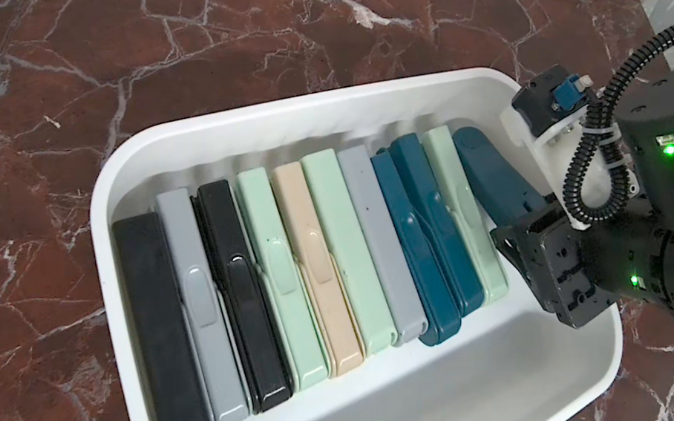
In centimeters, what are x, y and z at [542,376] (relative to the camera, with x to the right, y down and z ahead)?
(16.5, 12.3, 41.7)

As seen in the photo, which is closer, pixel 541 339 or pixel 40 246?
pixel 40 246

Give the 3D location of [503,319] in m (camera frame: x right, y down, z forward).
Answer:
(0.143, 0.087, 0.445)

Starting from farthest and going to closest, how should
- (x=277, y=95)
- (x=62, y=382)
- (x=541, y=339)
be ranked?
1. (x=541, y=339)
2. (x=277, y=95)
3. (x=62, y=382)

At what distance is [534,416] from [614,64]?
43.0 centimetres

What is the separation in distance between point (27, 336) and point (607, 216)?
0.351 m

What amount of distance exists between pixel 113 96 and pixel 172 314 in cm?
15.6

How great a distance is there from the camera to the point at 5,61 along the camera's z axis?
0.326 m

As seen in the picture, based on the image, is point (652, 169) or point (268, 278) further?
point (268, 278)

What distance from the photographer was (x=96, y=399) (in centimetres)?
31.0

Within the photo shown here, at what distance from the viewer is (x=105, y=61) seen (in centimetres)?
35.3

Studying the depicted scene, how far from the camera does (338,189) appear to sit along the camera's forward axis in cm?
36.6

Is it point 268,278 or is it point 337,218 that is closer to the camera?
point 268,278

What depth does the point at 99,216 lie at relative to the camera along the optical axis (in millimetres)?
265

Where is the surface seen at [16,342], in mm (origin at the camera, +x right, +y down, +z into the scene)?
(-191, 73, 298)

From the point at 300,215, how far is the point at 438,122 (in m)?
0.161

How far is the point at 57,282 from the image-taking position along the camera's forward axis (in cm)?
31.3

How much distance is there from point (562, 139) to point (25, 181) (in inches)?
13.59

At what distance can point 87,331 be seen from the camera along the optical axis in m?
0.315

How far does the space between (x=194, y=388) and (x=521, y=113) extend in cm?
26.0

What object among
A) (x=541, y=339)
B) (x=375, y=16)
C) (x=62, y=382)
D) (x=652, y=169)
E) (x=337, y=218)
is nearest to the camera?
(x=652, y=169)

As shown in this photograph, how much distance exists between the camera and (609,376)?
38.3 centimetres

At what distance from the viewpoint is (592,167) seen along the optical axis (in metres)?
0.296
